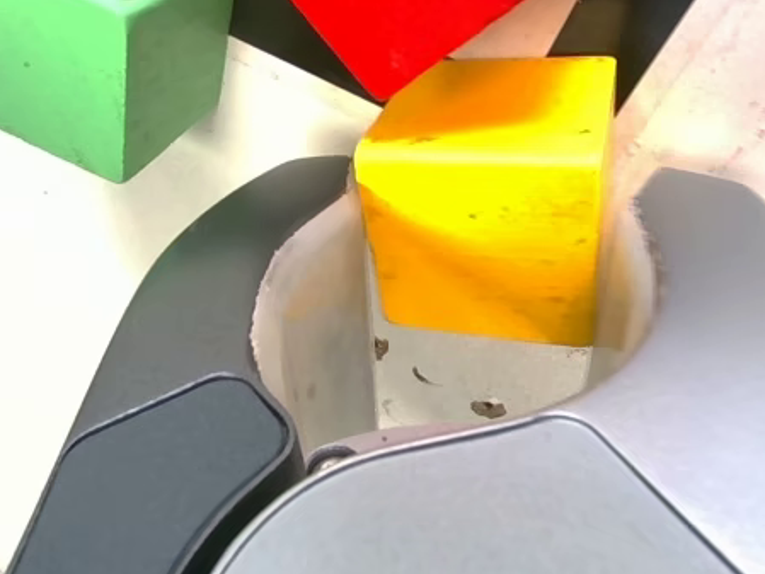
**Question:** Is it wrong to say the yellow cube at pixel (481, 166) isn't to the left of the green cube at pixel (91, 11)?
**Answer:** No.

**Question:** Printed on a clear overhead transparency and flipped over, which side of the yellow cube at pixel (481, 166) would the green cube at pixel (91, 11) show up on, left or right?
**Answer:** Right.

